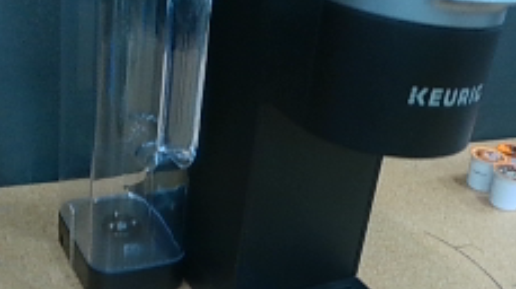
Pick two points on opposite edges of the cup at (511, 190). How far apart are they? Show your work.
Physical size ~ 5.3 cm
Opposite edges: (509, 208), (515, 165)
Size in the image = sqrt((515 - 509)**2 + (208 - 165)**2) = 43 px
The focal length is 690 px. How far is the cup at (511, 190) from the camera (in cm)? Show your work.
Distance = focal length * physical size / size in the image = 690 * 5.3 / 43 = 85.0 cm
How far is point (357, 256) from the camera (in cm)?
57.0
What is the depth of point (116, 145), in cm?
48.7
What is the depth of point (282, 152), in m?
0.477
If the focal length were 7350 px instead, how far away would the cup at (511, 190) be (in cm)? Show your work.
Distance = focal length * physical size / size in the image = 7350 * 5.3 / 43 = 905.9 cm
